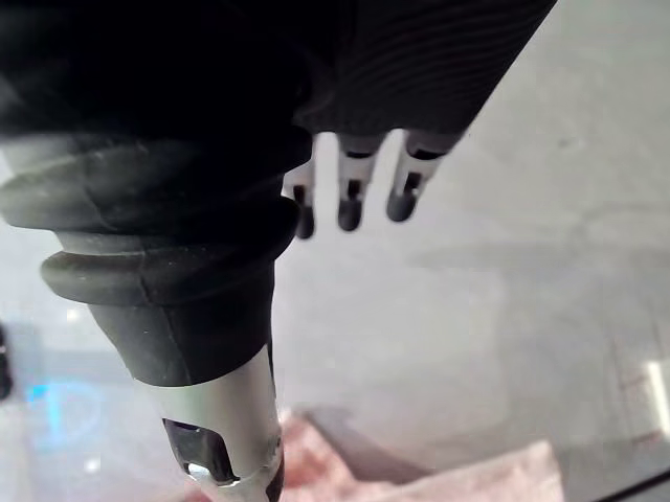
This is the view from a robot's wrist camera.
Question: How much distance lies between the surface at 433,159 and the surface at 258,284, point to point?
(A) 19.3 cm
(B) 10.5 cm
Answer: (B)

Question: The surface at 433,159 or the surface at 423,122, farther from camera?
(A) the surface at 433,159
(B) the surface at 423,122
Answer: (A)

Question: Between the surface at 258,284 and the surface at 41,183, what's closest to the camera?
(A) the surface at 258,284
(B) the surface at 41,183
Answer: (B)

